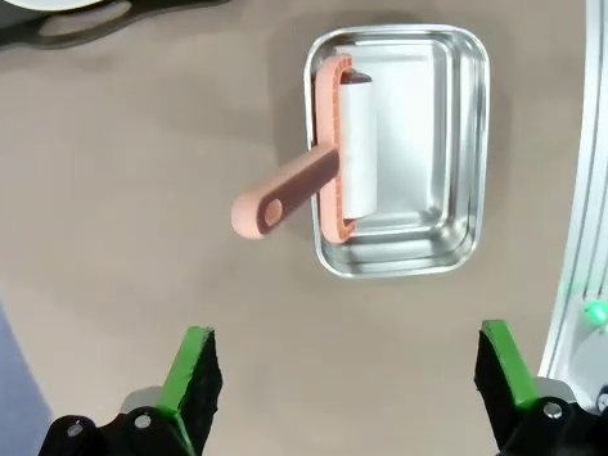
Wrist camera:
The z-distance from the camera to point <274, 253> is 40.9 cm.
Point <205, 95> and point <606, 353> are 65.2 cm apart.
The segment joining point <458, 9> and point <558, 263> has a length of 26.7 cm.
